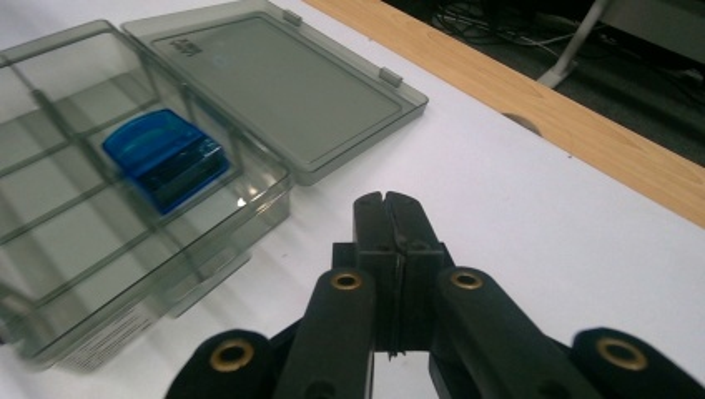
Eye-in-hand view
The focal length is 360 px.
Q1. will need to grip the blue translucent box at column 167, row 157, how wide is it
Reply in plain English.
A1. To fit around the blue translucent box at column 167, row 157, the fingers should spread 4.9cm.

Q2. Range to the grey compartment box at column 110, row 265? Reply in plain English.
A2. Seen from the camera, the grey compartment box at column 110, row 265 lies at a depth of 19.3cm.

